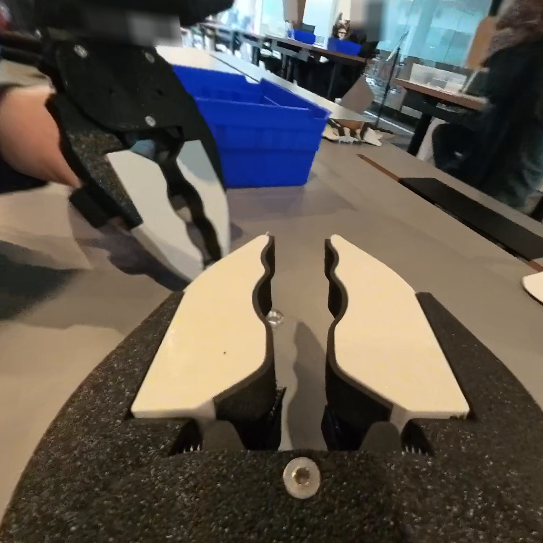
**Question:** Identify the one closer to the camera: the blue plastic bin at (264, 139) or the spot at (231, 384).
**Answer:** spot at (231, 384)

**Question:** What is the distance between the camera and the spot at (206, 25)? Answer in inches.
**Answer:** 179.1

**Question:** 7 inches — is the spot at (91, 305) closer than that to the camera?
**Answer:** no

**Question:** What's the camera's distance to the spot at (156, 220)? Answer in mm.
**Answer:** 192

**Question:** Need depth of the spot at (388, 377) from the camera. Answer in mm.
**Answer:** 66

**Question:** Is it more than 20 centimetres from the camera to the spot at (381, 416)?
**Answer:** no

